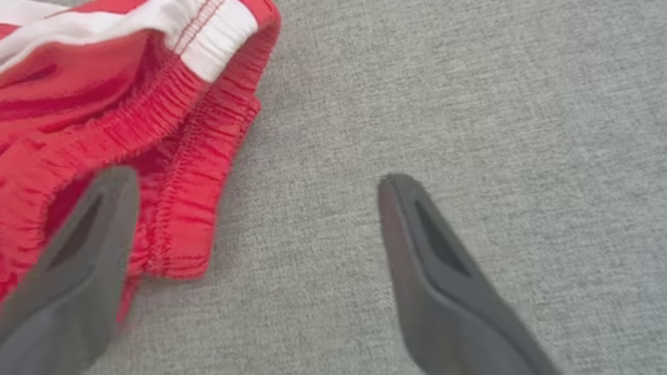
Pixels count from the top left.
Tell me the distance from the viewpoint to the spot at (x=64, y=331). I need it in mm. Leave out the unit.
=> 74
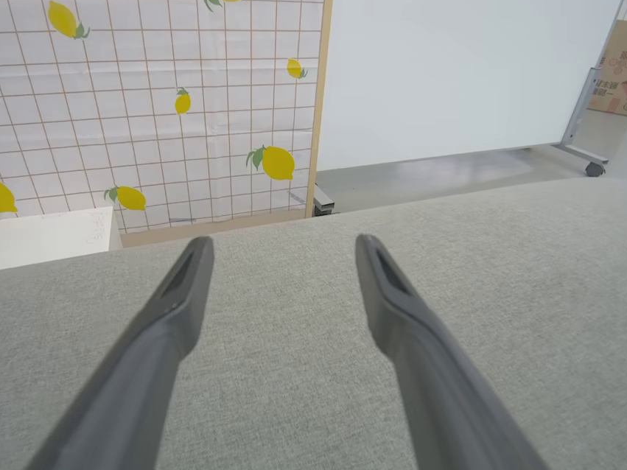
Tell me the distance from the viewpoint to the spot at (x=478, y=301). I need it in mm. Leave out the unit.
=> 264
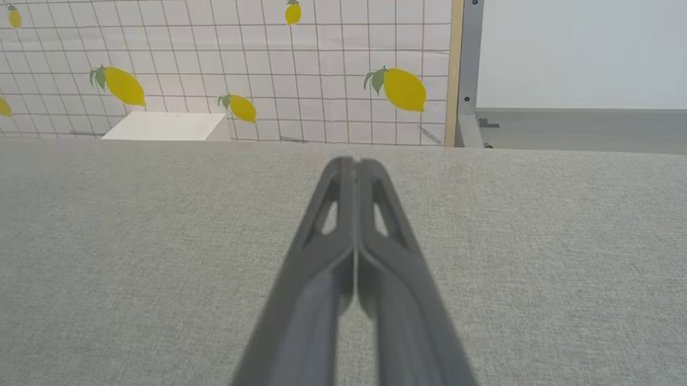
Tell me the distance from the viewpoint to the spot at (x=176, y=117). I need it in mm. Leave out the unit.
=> 993
